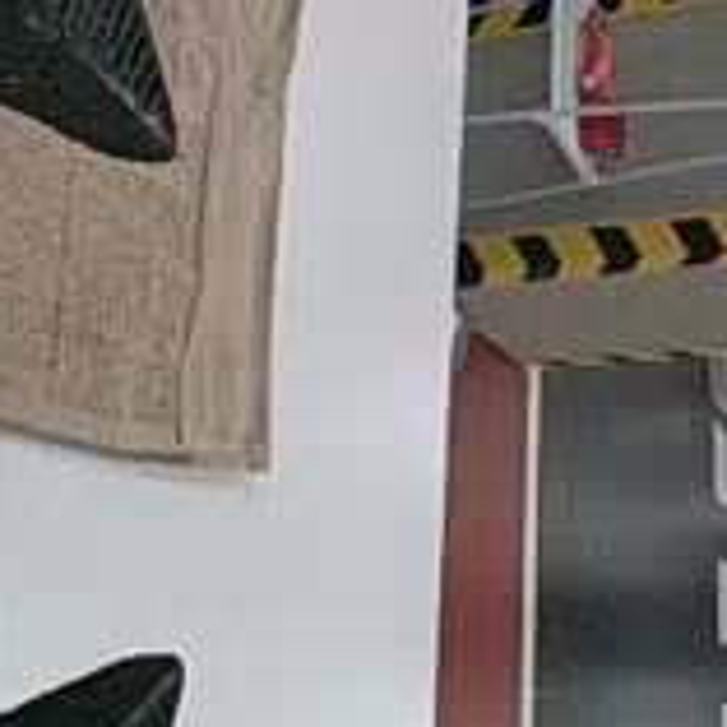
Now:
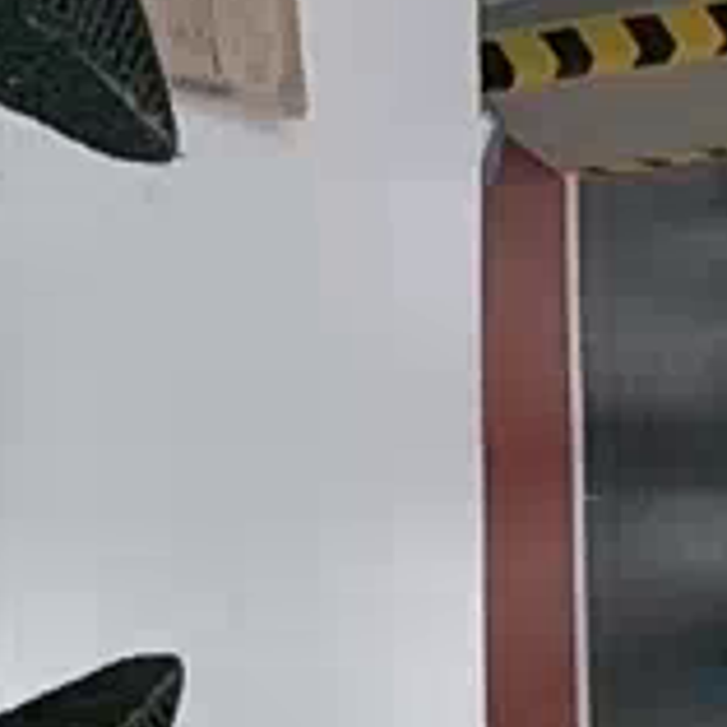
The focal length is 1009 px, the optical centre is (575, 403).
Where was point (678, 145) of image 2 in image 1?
[641, 345]
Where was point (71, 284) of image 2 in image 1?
[30, 655]
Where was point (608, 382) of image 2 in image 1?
[564, 564]
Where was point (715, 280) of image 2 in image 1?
[672, 465]
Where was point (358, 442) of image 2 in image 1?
out of view
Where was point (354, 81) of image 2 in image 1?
[333, 387]
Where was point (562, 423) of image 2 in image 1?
[514, 613]
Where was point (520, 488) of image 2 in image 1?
[468, 682]
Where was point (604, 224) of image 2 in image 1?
[565, 412]
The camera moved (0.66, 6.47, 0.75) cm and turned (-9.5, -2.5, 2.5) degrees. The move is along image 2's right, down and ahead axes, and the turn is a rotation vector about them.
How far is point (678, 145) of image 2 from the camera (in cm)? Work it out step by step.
Match in image 1: (641, 345)
Lens distortion: small
Without the rotation = (641, 345) rotated by (9.5, 2.5, -2.5) degrees = (681, 169)
Parallax in y = 169 − 145 = 24 px
Pixels from centre = 169 − 403 = -234 px
Depth = (focal length × move down − pixels from centre × move ahead) ÷ parallax = (1009 × 6.47 − (-234) × 0.75) ÷ 24 = (6528.23 − (-175.5)) ÷ 24 = 6703.73 ÷ 24 = 279.3 cm
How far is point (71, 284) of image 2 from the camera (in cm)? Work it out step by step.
Match in image 1: (30, 655)
Lens distortion: small
Without the rotation = (30, 655) rotated by (9.5, 2.5, -2.5) degrees = (107, 501)
Parallax in y = 501 − 284 = 217 px
Pixels from centre = 501 − 403 = 98 px
Depth = (focal length × move down − pixels from centre × move ahead) ÷ parallax = (1009 × 6.47 − 98 × 0.75) ÷ 217 = (6528.23 − 73.5) ÷ 217 = 6454.73 ÷ 217 = 29.7 cm
